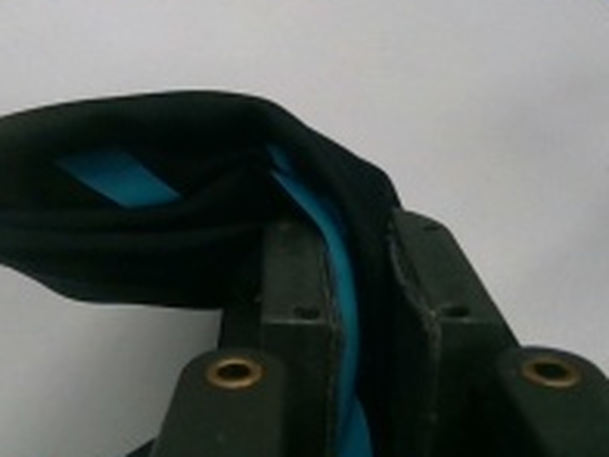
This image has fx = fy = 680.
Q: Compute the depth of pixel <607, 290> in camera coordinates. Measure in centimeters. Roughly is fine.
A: 31 cm
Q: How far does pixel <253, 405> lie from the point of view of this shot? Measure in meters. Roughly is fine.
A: 0.06 m
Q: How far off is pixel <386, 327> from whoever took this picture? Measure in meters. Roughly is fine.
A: 0.10 m
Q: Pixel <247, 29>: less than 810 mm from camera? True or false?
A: True
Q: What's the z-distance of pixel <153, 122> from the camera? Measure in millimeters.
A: 114 mm
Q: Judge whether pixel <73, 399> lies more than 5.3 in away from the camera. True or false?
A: True
